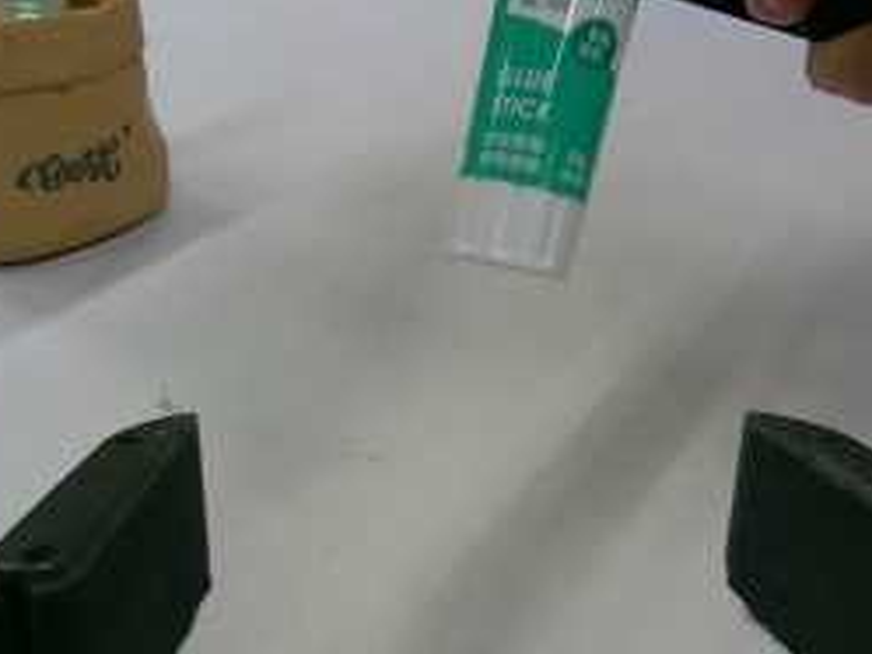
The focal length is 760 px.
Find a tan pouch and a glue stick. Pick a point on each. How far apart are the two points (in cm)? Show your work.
Tan pouch: pixel (36, 148), depth ≈ 23.1 cm
Glue stick: pixel (562, 26), depth ≈ 14.2 cm
Offset in the image plane ≈ 14.3 cm
Depth offset = 23.1 - 14.2 = 8.9 cm
Distance = √(offset in the image plane² + depth offset²) = √(14.3² + 8.9²) = 16.8 cm
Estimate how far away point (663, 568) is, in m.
0.20
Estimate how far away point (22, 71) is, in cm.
21.5
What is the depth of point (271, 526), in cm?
19.4
